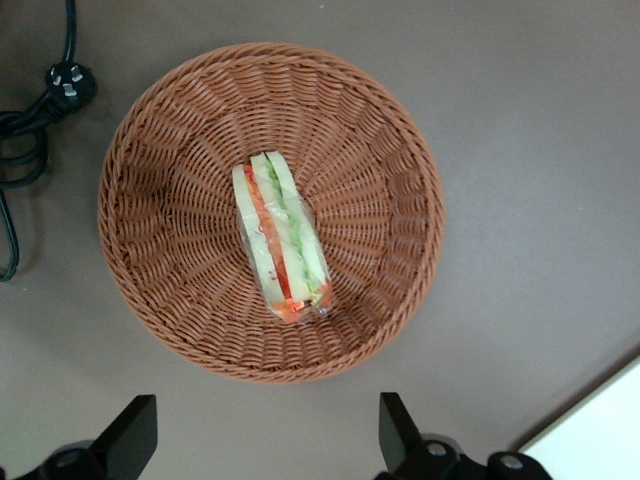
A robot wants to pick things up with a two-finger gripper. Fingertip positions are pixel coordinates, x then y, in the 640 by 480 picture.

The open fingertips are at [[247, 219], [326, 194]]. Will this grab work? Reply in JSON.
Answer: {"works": false, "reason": "finger_hits_object"}

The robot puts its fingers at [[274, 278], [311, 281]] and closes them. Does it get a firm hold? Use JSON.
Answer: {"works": false, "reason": "too_narrow"}

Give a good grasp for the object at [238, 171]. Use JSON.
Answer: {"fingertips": [[246, 286], [329, 233]]}

